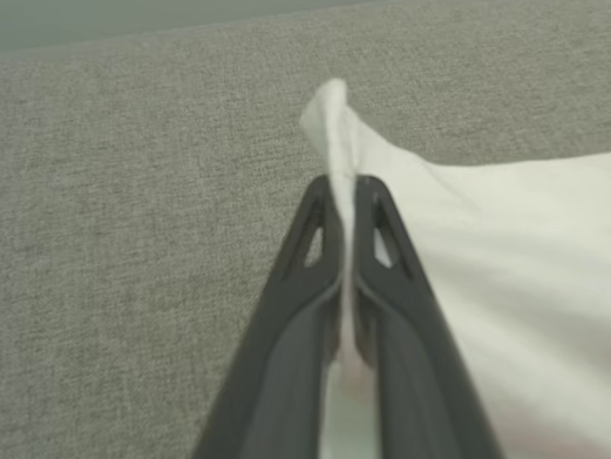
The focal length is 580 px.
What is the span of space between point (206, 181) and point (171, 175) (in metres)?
0.01

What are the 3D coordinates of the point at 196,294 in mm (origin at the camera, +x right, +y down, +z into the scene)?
(-30, 17, 162)

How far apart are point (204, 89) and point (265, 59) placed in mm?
29

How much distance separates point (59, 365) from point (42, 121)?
0.09 metres

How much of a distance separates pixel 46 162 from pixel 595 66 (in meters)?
0.21

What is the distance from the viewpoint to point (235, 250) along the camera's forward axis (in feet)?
0.56

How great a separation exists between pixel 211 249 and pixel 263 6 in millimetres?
412

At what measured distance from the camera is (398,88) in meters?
0.21

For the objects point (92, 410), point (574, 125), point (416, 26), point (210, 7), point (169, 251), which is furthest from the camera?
point (210, 7)

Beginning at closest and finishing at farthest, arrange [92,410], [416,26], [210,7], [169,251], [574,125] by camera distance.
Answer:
[92,410]
[169,251]
[574,125]
[416,26]
[210,7]

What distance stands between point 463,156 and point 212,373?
4.15 inches

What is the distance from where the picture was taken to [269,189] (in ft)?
0.60

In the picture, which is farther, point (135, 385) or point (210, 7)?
point (210, 7)

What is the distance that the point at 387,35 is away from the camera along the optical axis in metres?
0.23

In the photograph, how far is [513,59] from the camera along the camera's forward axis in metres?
0.22

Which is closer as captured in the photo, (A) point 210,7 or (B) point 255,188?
(B) point 255,188

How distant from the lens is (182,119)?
0.20m

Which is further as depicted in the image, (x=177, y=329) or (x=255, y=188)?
(x=255, y=188)

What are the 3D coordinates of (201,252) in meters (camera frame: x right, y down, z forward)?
(-0.030, 0.006, 0.169)

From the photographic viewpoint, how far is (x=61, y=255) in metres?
0.17

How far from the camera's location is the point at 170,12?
510 mm

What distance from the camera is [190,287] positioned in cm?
16.3

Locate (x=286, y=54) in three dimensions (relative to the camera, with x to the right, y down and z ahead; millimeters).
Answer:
(-7, -70, 223)
